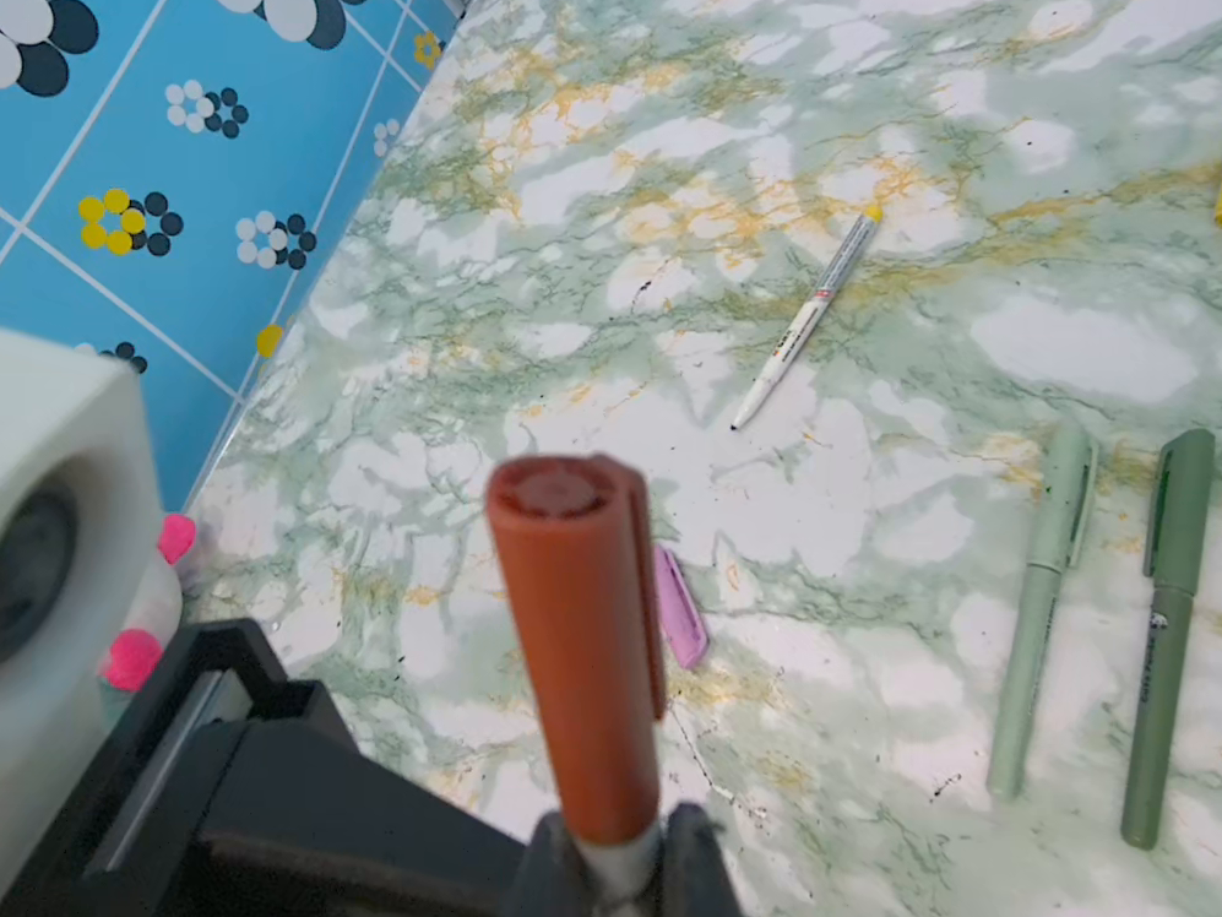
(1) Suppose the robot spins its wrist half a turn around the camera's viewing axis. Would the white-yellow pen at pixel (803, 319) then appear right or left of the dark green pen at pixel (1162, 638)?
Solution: right
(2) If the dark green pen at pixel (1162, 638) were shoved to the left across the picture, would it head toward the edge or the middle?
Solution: the middle
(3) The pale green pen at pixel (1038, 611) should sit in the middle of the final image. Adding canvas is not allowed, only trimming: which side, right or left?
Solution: left
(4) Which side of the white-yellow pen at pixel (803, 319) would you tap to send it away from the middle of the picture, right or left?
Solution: left
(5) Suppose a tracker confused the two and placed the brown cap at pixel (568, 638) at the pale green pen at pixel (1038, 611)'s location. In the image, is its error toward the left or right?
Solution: right
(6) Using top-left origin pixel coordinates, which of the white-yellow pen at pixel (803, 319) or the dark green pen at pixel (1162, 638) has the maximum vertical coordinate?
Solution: the dark green pen
